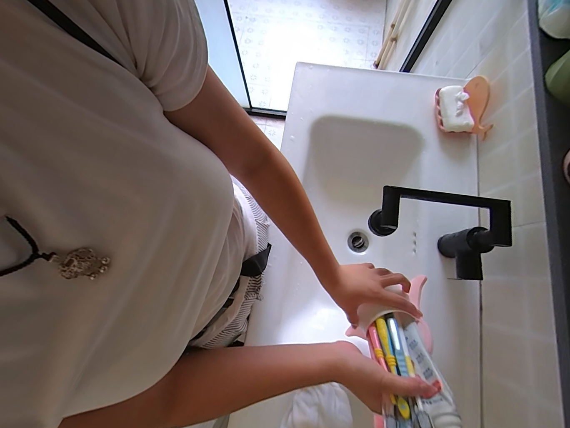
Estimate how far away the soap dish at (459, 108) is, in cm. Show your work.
Endpoints: (482, 75), (482, 139)
Real size ≈ 14.8 cm
Apparent size = 139 - 75 = 64 px
Focal length ≈ 250 px
Distance from the camera = focal length × real size / apparent size = 250 × 14.8 / 64 = 57.8 cm
